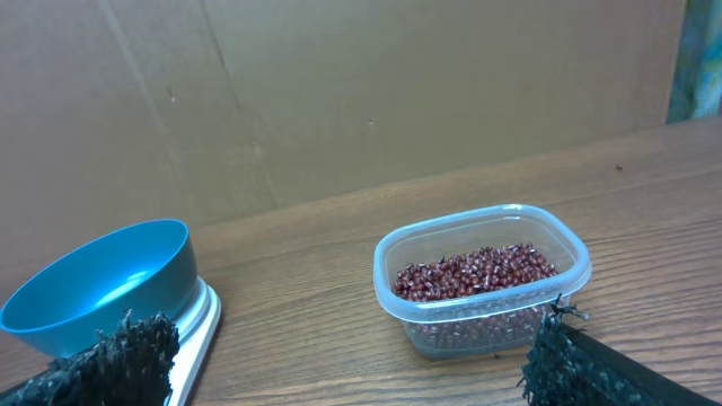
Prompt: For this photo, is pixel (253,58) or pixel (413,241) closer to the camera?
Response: Pixel (413,241).

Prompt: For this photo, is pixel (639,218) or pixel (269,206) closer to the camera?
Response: Pixel (639,218).

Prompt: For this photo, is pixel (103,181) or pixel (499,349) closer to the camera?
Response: Pixel (499,349).

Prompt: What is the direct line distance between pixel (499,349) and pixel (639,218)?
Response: 24.2cm.

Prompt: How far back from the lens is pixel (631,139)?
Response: 56.7cm.

